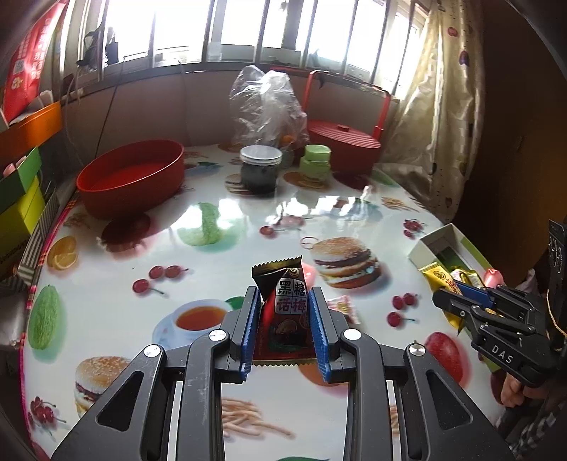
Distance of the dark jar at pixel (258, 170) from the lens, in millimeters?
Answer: 346 mm
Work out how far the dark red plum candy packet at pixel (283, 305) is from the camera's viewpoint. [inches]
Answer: 4.2 in
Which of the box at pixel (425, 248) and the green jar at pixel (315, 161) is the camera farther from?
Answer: the green jar
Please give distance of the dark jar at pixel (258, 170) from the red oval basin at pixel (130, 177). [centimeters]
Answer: 26.9 cm
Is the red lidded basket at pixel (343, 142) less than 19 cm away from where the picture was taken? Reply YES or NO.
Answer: NO
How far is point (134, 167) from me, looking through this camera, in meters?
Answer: 0.377 m
